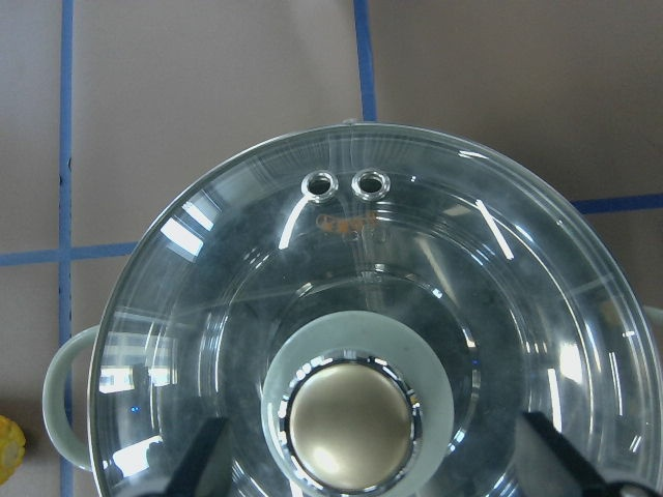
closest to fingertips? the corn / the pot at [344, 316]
Closer one's the pot.
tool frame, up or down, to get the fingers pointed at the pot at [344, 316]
Move the gripper up.
